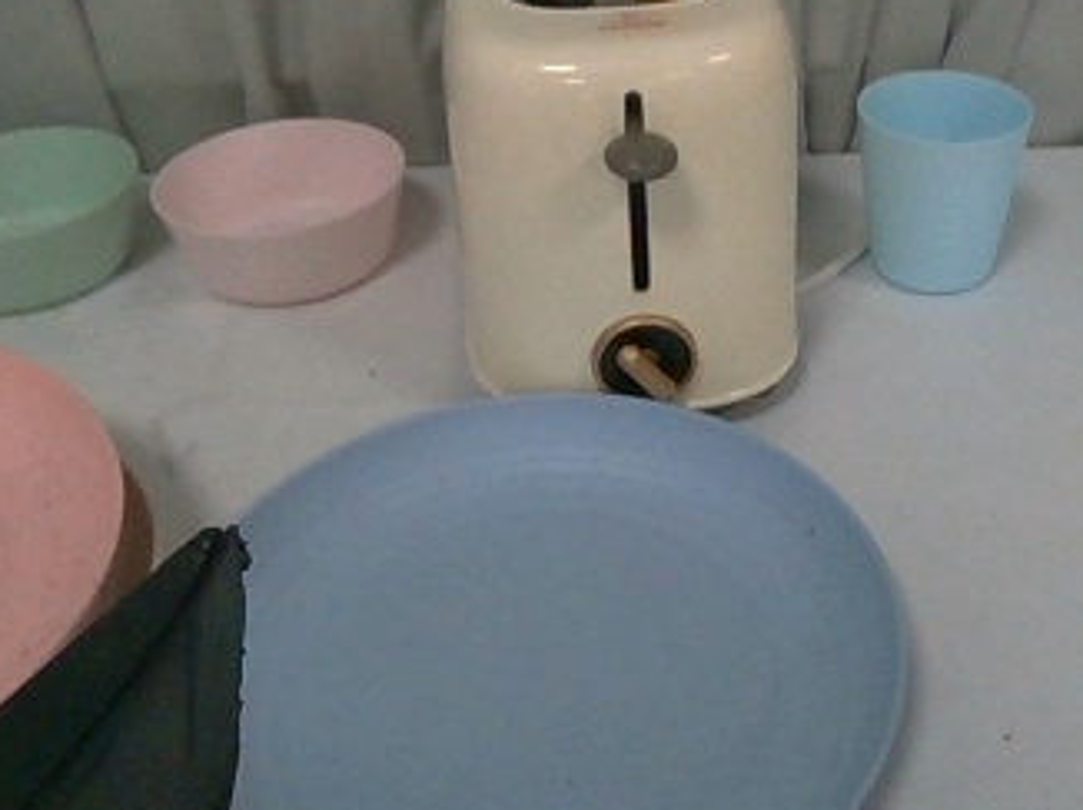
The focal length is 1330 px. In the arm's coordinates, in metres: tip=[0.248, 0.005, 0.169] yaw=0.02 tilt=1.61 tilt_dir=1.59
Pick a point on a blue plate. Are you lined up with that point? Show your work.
Blue plate: pixel (543, 672)
Going straight down, the gripper lands: below the picture
Error right in the picture ≈ -0.044 m
Error up in the picture ≈ 0.229 m
Picture right, in the arm's axes = (cos(yaw), sin(yaw)) = (cos(0.02), sin(0.02)) = (1.000, 0.020)
Picture up, in the arm's axes = (-sin(yaw), cos(yaw)) = (-0.020, 1.000)
Move = error right × picture right + error up × picture up = -0.044 × (1.000, 0.020) + 0.229 × (-0.020, 1.000) = (-0.049, 0.228) m
New position = tip + move = (0.248, 0.005) + (-0.049, 0.228) = (0.199, 0.233) m
Distance to move = √((-0.049)² + 0.228²) = 0.233 m
Lined up (within 0.02 m)? 0.233 ≥ 0.02, so no
